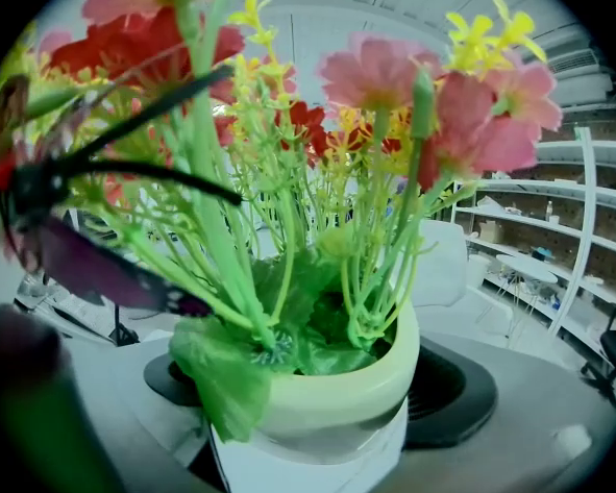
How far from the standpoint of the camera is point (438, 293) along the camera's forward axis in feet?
2.011

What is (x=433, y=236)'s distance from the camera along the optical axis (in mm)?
620

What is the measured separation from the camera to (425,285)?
0.606 m

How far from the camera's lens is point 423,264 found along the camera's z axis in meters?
0.608
